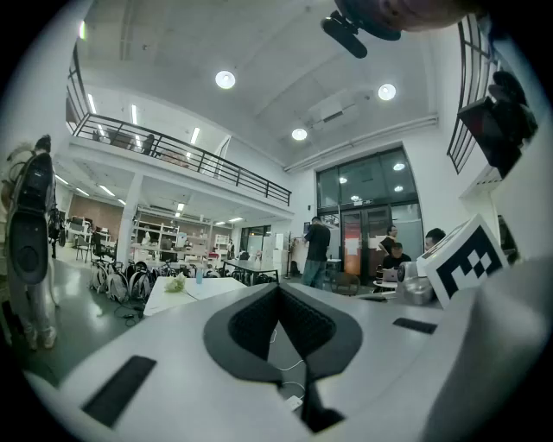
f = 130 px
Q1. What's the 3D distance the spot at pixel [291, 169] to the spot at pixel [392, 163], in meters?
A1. It comes to 3.937 meters.

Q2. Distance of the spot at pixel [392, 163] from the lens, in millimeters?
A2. That's 3248 millimeters.

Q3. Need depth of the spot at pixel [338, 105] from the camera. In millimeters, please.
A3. The camera is 2703 millimeters from the spot at pixel [338, 105].

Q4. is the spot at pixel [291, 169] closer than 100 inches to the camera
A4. No.

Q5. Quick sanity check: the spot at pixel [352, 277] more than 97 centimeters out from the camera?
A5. Yes.

